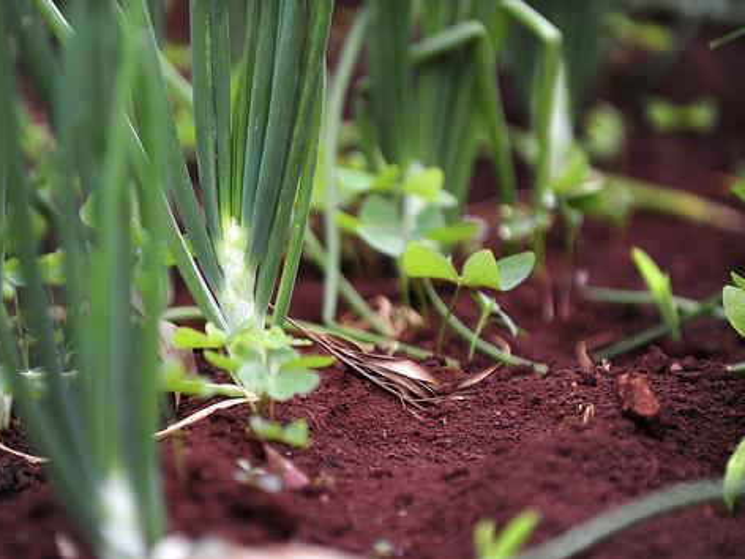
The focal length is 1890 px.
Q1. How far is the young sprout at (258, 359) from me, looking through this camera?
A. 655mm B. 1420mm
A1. A

